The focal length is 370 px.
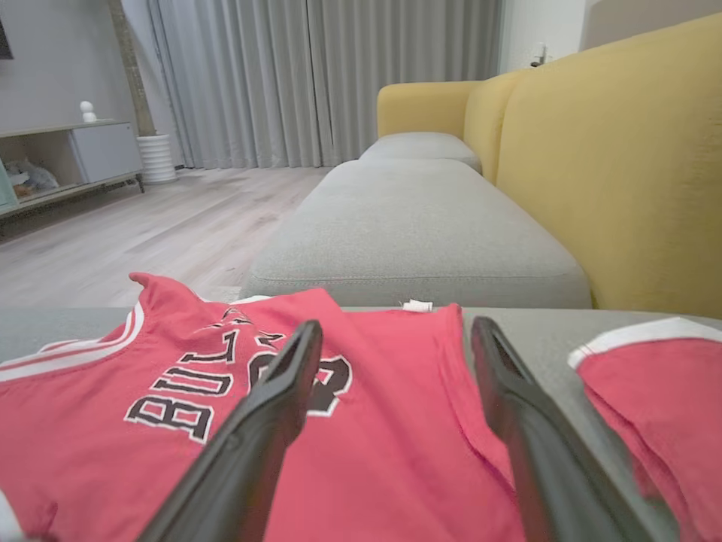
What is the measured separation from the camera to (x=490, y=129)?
150.3 centimetres

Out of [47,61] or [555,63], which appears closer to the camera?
[555,63]

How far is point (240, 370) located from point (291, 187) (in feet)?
8.756

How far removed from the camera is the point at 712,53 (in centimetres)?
39.2

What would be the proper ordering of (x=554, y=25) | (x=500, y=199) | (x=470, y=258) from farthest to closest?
(x=554, y=25) → (x=500, y=199) → (x=470, y=258)

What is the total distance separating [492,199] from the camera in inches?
33.50

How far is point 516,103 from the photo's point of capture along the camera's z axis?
1.217 meters

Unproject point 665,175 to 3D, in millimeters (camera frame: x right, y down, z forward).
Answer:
(378, -120, 435)

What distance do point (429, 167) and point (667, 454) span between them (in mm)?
1150

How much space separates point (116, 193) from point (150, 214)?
857mm

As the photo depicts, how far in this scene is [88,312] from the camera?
0.432m

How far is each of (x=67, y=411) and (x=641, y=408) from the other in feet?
1.204

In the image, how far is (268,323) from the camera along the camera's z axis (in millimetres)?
361

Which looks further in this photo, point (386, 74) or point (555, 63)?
point (386, 74)

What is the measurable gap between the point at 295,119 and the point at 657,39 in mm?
3337

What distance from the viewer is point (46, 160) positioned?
7.689 feet

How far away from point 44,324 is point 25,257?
1758 mm

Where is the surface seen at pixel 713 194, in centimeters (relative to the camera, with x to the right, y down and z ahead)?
(40.8, -9.1, 39.6)

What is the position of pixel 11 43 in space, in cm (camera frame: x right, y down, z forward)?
(-201.3, -131.3, 227.6)

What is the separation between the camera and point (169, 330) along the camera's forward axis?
337 millimetres

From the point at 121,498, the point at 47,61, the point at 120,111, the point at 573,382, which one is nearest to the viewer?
the point at 121,498

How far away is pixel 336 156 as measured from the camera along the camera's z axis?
3590 mm

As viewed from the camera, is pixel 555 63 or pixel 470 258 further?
pixel 555 63
